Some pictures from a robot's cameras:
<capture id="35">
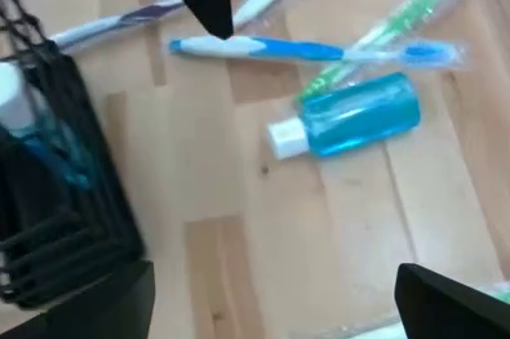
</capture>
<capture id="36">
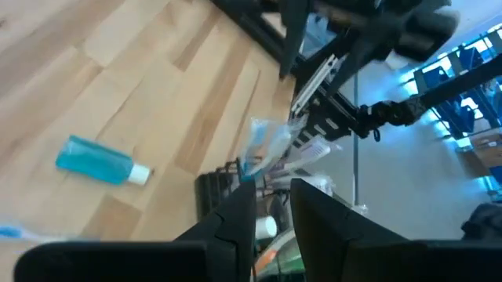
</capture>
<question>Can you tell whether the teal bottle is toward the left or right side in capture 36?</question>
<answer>Left.</answer>
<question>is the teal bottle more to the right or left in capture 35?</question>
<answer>Right.</answer>
